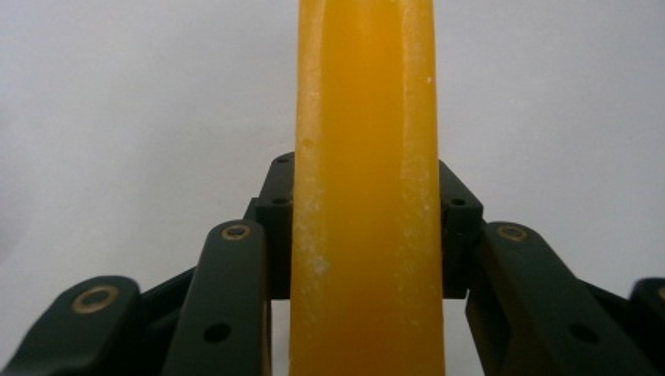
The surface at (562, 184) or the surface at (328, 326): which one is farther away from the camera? the surface at (562, 184)
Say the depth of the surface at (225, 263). 2.6 inches
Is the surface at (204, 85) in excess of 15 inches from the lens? no
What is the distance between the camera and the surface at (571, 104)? 7.0 inches
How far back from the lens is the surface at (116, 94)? 6.7 inches
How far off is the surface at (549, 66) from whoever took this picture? 7.1 inches
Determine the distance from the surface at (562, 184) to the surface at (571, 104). 1.7 inches
